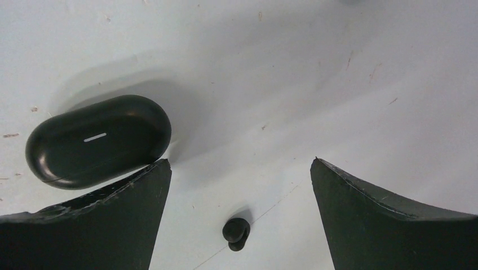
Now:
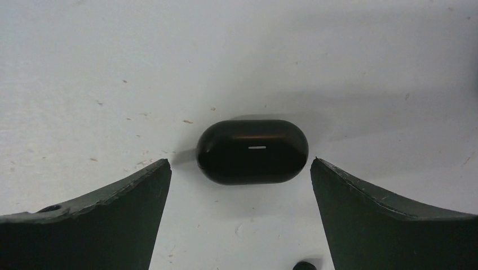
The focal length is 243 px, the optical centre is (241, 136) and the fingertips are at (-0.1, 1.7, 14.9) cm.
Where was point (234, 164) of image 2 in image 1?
[82, 162]
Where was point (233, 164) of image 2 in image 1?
[81, 163]
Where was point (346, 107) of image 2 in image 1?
[198, 52]
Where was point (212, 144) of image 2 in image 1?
[44, 150]
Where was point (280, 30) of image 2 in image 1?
out of view
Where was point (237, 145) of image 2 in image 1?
[73, 142]
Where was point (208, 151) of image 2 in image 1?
[43, 160]
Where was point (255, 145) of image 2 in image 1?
[93, 136]
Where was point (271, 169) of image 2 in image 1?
[129, 152]
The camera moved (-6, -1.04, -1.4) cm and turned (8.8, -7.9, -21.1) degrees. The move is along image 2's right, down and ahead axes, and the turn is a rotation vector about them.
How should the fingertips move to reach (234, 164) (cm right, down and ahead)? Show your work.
Match in image 1: (82, 162)
Lens distortion: small
With the camera's turn undone = (82, 162) rotated by (-8.8, 7.9, 21.1) degrees = (119, 146)
Parallax in x = 119 − 234 = -115 px
Pixels from centre = 119 − 241 = -122 px
Depth = (focal length × move right − pixels from centre × move ahead) ÷ parallax = (243 × (-6) − (-122) × (-1.4)) ÷ (-115) = (-1458 − 170.8) ÷ (-115) = -1628.8 ÷ (-115) = 14.2 cm
Right of the camera = (x − centre x) × depth ÷ focal length = (234 − 241) × 14.2 ÷ 243 = -0.4 cm
Down from the camera = (y − centre y) × depth ÷ focal length = (164 − 136) × 14.2 ÷ 243 = 1.6 cm
Offset = (right, down, depth) − fingertips = (-0.4, 1.6, 14.2) − (-0.1, 1.7, 14.9) = (-0.3, -0.1, -0.7) cm
Between the fingers? yes
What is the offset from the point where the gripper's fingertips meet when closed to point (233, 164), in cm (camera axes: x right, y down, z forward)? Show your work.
Match in image 1: (81, 163)
Lens distortion: small
With the camera's turn undone = (81, 163) rotated by (-8.8, 7.9, 21.1) degrees = (118, 147)
Parallax in x = 118 − 233 = -115 px
Pixels from centre = 118 − 241 = -123 px
Depth = (focal length × move right − pixels from centre × move ahead) ÷ parallax = (243 × (-6) − (-123) × (-1.4)) ÷ (-115) = (-1458 − 172.2) ÷ (-115) = -1630.2 ÷ (-115) = 14.2 cm
Right of the camera = (x − centre x) × depth ÷ focal length = (233 − 241) × 14.2 ÷ 243 = -0.5 cm
Down from the camera = (y − centre y) × depth ÷ focal length = (164 − 136) × 14.2 ÷ 243 = 1.6 cm
Offset = (right, down, depth) − fingertips = (-0.5, 1.6, 14.2) − (-0.1, 1.7, 14.9) = (-0.4, -0.1, -0.7) cm
Between the fingers? yes
